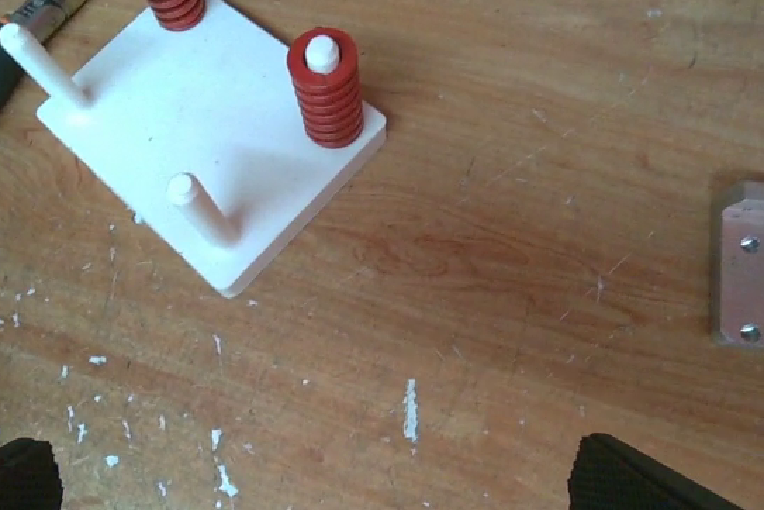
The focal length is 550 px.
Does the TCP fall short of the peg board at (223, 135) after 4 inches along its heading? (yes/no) Yes
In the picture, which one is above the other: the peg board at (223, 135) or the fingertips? The peg board at (223, 135)
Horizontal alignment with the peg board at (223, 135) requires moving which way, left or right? Left
